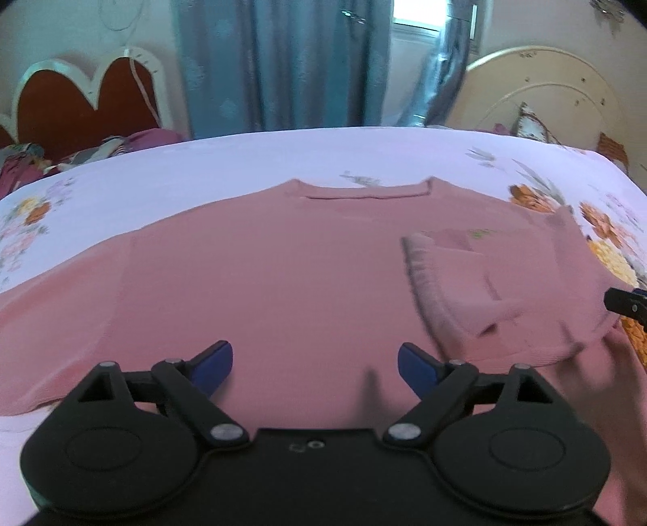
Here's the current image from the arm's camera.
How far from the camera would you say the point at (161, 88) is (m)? About 1.001 metres
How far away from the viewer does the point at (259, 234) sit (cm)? About 27.4 centimetres
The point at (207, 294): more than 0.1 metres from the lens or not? Yes
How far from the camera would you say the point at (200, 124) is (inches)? About 44.2 inches
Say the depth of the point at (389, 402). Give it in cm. About 16.9 centimetres
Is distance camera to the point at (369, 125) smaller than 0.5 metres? No
